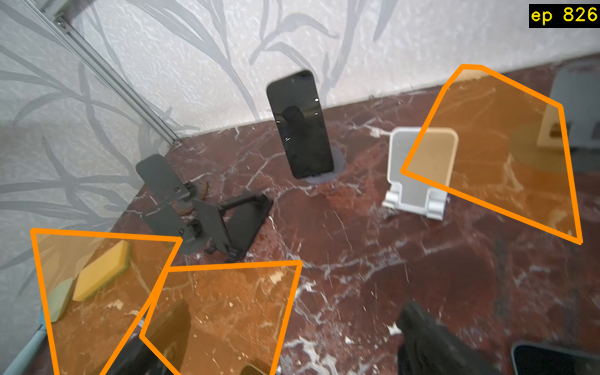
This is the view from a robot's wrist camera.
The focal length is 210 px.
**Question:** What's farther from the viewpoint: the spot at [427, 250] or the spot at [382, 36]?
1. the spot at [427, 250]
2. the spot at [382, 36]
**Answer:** 2

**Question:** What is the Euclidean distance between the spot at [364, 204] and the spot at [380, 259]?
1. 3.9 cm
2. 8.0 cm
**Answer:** 2

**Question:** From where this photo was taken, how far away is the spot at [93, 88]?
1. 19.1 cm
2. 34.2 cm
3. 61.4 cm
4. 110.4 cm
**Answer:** 3

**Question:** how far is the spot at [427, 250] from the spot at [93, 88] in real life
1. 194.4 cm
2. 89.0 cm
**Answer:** 2

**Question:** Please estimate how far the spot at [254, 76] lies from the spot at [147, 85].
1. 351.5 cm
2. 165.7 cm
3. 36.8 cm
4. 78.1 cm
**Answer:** 3

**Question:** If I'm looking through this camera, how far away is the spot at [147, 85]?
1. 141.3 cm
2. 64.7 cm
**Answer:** 2

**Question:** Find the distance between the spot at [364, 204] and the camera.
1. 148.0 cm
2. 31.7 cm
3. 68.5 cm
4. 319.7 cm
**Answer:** 2

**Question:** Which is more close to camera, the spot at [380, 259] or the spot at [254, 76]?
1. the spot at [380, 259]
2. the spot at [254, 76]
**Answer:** 1

